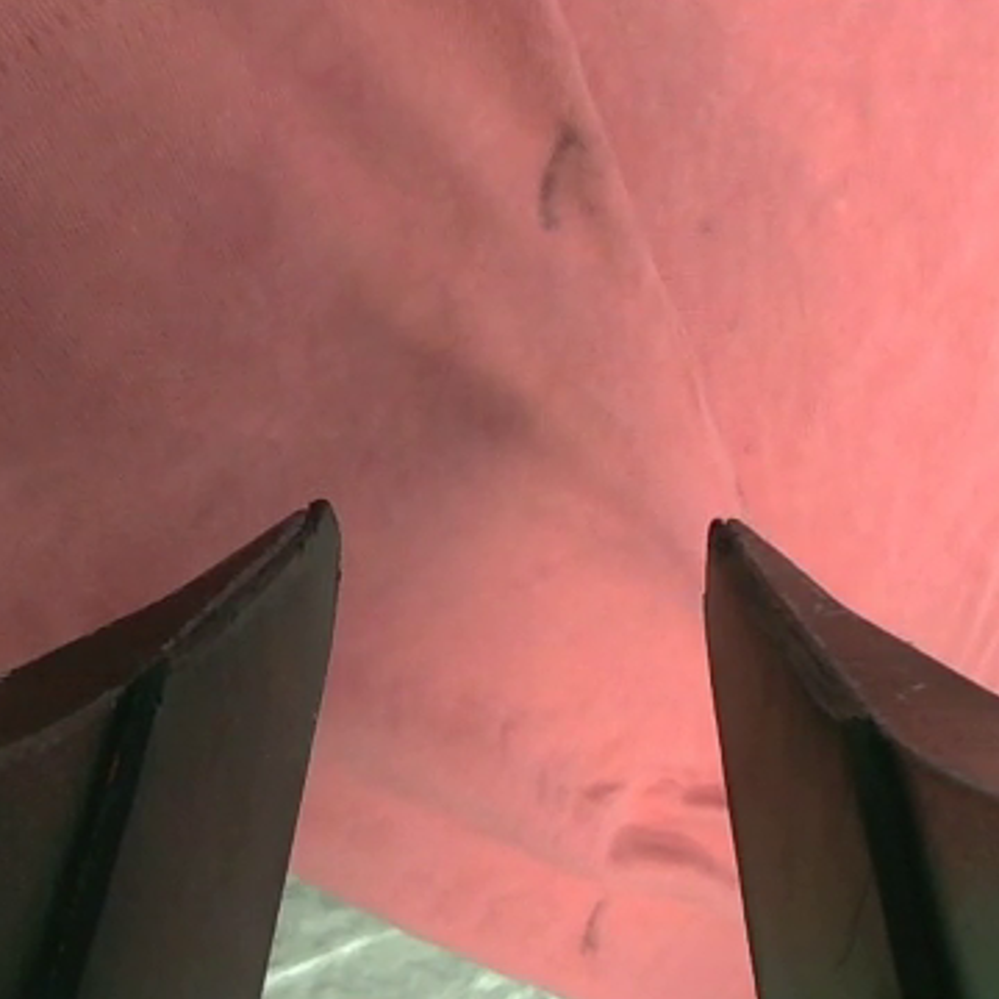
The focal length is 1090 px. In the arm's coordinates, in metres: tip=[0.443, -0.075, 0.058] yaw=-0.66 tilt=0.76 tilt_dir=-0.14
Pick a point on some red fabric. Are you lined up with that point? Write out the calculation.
Red fabric: at (545, 151)
Spot straight below the gripper: (364, 416)
Offset right in the image ≈ 0.036 m
Offset up in the image ≈ 0.038 m
Image right, in the arm's axes = (cos(yaw), sin(yaw)) = (cos(-0.66), sin(-0.66)) = (0.790, -0.613)
Image up, in the arm's axes = (-sin(yaw), cos(yaw)) = (0.613, 0.790)
Move = offset right × image right + offset up × image up = 0.036 × (0.790, -0.613) + 0.038 × (0.613, 0.790) = (0.052, 0.008) m
Target = tip + move = (0.443, -0.075) + (0.052, 0.008) = (0.495, -0.067) m
Length of the move = √(0.052² + 0.008²) = 0.053 m
Lined up (within 0.02 m)? 0.053 ≥ 0.02, so no
